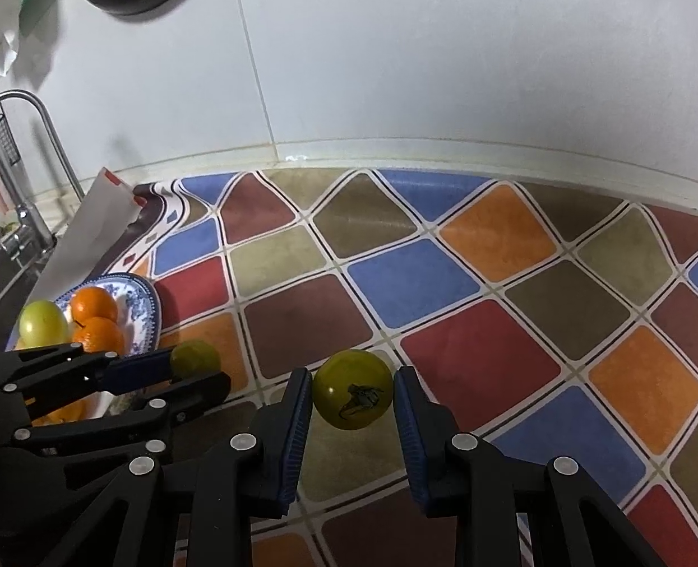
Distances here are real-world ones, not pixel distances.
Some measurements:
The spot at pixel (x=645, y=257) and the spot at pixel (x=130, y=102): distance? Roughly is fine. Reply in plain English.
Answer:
The spot at pixel (x=130, y=102) lies at a distance from the spot at pixel (x=645, y=257) of about 53 centimetres.
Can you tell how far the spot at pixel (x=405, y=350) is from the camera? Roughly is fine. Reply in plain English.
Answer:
From the lens, the spot at pixel (x=405, y=350) is about 19 centimetres away.
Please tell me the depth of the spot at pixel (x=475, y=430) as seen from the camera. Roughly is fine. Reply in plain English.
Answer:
Looking through the camera, the spot at pixel (x=475, y=430) is about 15 centimetres away.
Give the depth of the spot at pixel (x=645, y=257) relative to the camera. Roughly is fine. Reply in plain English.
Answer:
The z-distance from the camera to the spot at pixel (x=645, y=257) is 19 centimetres.
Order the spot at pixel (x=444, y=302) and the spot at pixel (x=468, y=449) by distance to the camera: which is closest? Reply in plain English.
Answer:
Between the spot at pixel (x=444, y=302) and the spot at pixel (x=468, y=449), the one closer to the camera is the spot at pixel (x=468, y=449).
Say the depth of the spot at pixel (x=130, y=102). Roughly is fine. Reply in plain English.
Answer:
The spot at pixel (x=130, y=102) lies at roughly 31 centimetres from the camera.
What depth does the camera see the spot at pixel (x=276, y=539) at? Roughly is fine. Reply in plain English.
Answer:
From where the picture was taken, the spot at pixel (x=276, y=539) is about 12 centimetres away.
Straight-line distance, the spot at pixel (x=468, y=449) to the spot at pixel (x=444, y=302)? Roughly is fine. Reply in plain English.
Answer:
The 3D distance between the spot at pixel (x=468, y=449) and the spot at pixel (x=444, y=302) comes to 14 centimetres.
